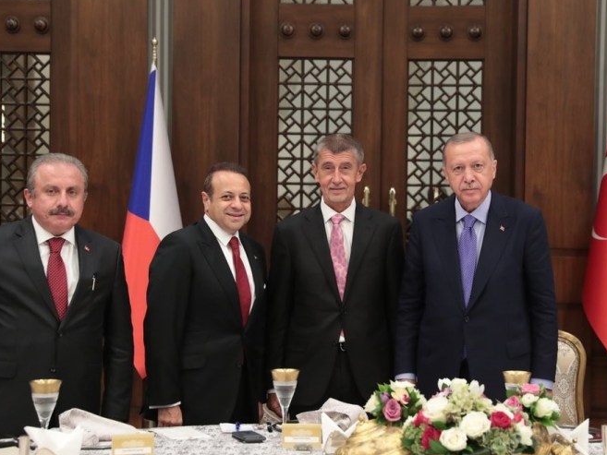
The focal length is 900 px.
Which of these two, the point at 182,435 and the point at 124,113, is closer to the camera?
the point at 182,435

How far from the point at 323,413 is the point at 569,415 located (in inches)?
60.6

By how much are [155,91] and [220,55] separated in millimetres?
408

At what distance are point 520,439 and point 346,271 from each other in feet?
5.22

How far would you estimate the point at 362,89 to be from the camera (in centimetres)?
475

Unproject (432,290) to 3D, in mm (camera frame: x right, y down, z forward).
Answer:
(480, 233, 3327)

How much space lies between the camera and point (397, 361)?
337 centimetres

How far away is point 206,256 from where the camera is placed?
3402 mm

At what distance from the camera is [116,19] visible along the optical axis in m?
4.59

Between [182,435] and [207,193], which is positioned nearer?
[182,435]

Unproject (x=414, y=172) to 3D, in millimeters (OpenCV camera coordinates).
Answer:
(589, -295, 4770)

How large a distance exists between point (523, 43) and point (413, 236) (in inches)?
67.1

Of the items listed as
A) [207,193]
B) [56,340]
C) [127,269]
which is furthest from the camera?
[127,269]

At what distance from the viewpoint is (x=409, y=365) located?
3.36 meters

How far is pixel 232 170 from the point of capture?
347 cm

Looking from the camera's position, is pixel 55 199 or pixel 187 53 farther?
pixel 187 53

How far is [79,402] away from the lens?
3.00 meters

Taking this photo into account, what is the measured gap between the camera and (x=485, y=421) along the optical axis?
6.45 feet

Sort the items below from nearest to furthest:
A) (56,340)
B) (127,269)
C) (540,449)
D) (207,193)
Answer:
(540,449) < (56,340) < (207,193) < (127,269)

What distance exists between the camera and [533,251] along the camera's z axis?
3310mm

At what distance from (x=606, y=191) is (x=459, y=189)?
1394 millimetres

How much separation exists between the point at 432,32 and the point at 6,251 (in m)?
2.72

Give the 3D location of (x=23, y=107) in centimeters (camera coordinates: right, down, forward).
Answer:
(-150, -64, 477)
